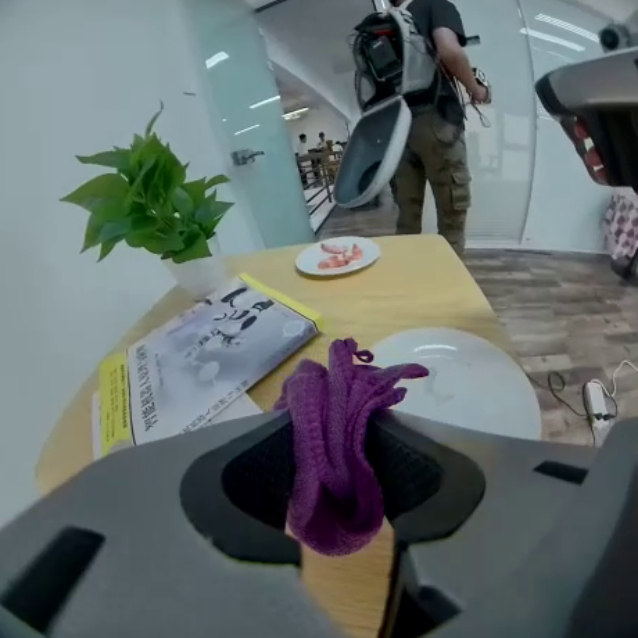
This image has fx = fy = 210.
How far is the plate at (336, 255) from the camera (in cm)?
39.4
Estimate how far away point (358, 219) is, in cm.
283.9
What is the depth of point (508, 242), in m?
1.564
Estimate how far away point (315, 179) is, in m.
3.605
